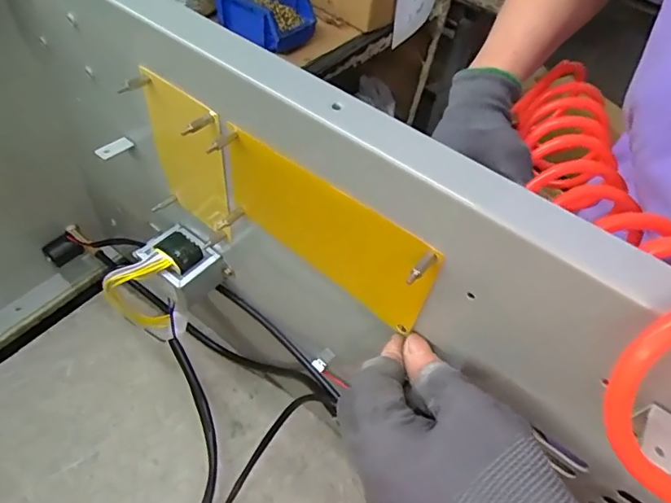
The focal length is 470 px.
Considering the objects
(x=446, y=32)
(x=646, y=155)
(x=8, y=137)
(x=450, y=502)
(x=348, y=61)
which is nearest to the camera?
(x=450, y=502)

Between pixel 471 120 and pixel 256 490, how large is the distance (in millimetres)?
349

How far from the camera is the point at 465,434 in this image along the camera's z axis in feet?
0.653

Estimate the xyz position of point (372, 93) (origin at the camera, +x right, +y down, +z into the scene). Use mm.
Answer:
(94, -402, 1200)

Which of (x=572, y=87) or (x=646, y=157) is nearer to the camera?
(x=646, y=157)

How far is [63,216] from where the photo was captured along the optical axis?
481 mm

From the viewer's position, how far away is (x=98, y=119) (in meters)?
0.359

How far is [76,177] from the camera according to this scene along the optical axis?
47.2 centimetres

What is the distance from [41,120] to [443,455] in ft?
1.377

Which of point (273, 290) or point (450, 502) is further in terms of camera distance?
point (273, 290)

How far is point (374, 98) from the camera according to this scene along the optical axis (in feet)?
3.949

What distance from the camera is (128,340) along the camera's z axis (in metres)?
0.467

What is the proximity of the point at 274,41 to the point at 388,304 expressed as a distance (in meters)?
0.635

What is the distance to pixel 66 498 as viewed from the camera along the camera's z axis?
1.275 ft

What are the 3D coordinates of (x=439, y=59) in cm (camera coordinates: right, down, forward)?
(24.9, -45.9, 113.3)

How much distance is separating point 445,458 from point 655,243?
0.398ft

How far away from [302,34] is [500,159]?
0.568 meters

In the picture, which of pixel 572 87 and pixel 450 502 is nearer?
pixel 450 502

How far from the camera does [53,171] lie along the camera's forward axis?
0.448m

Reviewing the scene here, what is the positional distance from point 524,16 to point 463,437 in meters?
0.324

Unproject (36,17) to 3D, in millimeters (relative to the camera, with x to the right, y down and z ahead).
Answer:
(-201, -157, 318)

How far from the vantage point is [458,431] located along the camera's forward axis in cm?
20.0

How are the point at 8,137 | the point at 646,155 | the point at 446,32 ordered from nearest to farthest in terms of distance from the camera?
the point at 646,155
the point at 8,137
the point at 446,32
